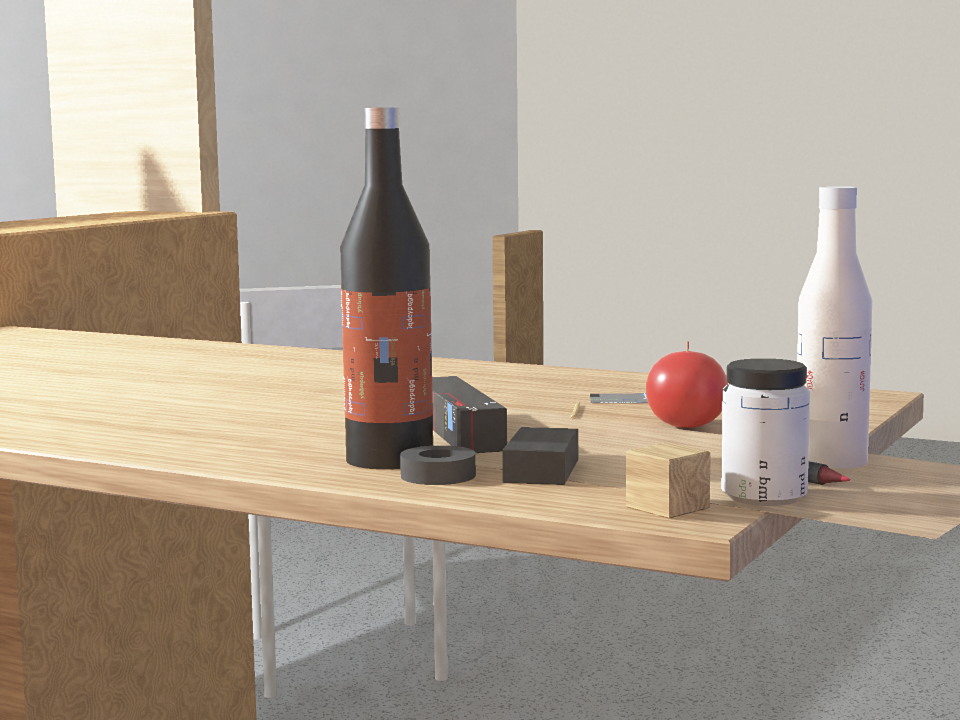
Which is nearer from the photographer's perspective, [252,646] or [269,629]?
[252,646]

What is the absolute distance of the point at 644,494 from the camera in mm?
1094

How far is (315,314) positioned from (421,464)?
7.670 ft

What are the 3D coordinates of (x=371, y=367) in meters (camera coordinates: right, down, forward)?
(-0.091, 0.006, 1.231)

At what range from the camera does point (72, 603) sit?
2.339 m

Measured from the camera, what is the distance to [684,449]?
110.4 centimetres

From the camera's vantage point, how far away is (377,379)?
1232 mm

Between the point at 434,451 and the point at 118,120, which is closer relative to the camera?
the point at 434,451

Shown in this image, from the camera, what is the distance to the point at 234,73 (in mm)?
4898

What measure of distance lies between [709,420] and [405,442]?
1.016 ft

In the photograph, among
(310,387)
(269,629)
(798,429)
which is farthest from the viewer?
(269,629)

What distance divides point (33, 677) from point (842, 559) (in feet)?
8.328

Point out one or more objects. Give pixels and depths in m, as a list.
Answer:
- block (668, 479): 1.073 m

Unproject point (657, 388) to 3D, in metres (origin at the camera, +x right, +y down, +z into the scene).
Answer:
(0.165, 0.027, 1.373)

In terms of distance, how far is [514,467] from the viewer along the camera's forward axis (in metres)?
1.187

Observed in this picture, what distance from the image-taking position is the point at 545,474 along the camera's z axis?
1.183 m

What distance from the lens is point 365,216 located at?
1225 millimetres

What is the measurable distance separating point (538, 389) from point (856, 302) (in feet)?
1.566
